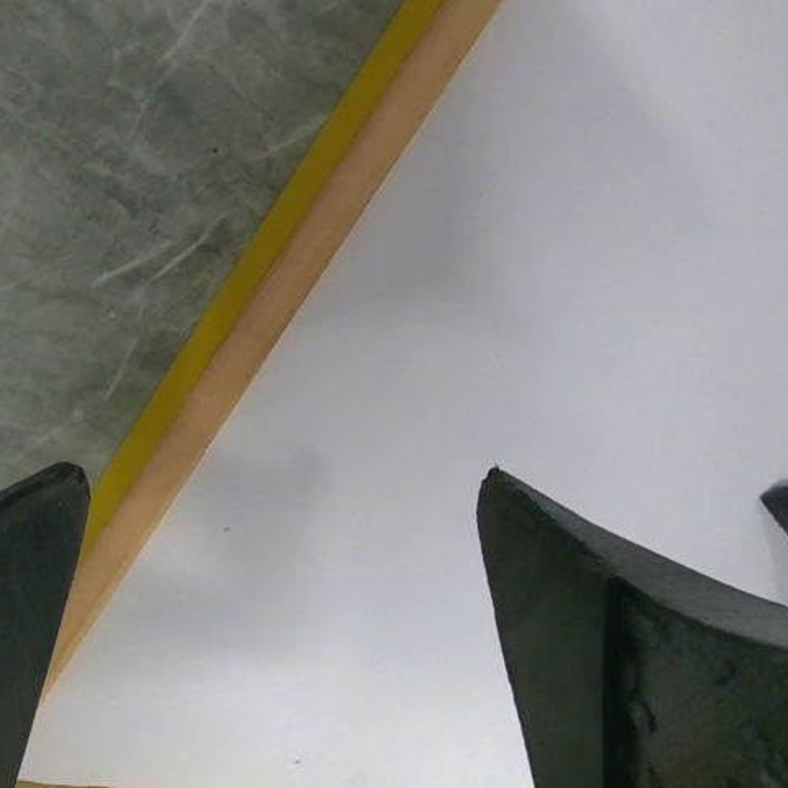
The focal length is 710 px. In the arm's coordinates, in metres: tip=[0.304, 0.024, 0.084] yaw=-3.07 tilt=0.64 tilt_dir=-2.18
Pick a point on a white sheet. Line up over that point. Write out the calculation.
White sheet: pixel (654, 304)
Where the gripper would land: (192, 380)
Error right in the image ≈ 0.192 m
Error up in the image ≈ -0.001 m
Image right, in the arm's axes = (cos(yaw), sin(yaw)) = (cos(-3.07), sin(-3.07)) = (-0.997, -0.072)
Image up, in the arm's axes = (-sin(yaw), cos(yaw)) = (0.072, -0.997)
Move = error right * image right + error up * image up = 0.192 * (-0.997, -0.072) + (-0.001) * (0.072, -0.997) = (-0.191, -0.013) m
New position = tip + move = (0.304, 0.024) + (-0.191, -0.013) = (0.113, 0.011) m
Distance to move = sqrt((-0.191)^2 + (-0.013)^2) = 0.191 m
Lined up to begin with (within 0.02 m)? 0.191 >= 0.02, so no
